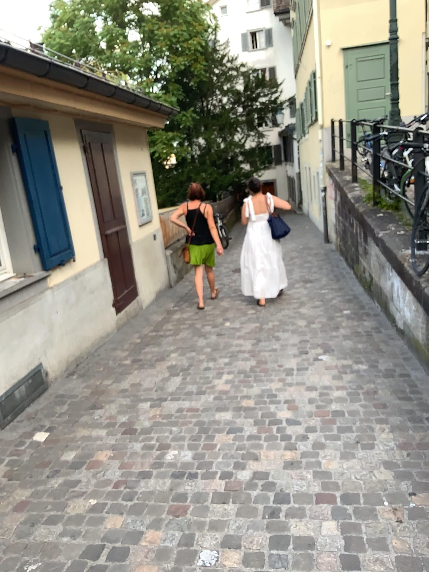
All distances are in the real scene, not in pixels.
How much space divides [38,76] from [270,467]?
3.18m

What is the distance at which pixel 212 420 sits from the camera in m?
3.22

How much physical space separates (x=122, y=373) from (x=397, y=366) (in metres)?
2.32

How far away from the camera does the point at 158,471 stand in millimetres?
2668

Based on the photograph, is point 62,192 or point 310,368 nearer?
point 310,368

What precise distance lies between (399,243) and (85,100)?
3206mm

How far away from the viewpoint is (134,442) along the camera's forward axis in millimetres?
3020

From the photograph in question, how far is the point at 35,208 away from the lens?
13.3 feet

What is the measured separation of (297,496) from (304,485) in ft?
0.31

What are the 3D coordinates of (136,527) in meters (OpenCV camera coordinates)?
(-0.37, 1.12, 2.22)

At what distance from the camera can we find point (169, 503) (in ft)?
7.82

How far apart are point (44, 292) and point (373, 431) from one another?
2.78 m

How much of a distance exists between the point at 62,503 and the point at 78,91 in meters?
3.40

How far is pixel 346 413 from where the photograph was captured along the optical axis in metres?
3.09

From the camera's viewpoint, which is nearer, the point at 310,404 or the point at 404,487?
the point at 404,487

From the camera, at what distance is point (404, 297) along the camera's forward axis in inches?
166

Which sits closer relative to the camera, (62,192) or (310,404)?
(310,404)

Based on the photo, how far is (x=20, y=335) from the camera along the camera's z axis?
3.68 metres

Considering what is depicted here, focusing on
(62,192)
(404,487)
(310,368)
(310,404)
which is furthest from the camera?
(62,192)

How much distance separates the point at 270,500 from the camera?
7.60 ft

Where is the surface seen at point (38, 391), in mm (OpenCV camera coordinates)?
(-1406, 846, 3811)

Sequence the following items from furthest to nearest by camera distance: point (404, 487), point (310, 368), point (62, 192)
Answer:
1. point (62, 192)
2. point (310, 368)
3. point (404, 487)

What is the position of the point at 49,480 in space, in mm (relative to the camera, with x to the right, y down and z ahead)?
(-930, 1097, 2691)
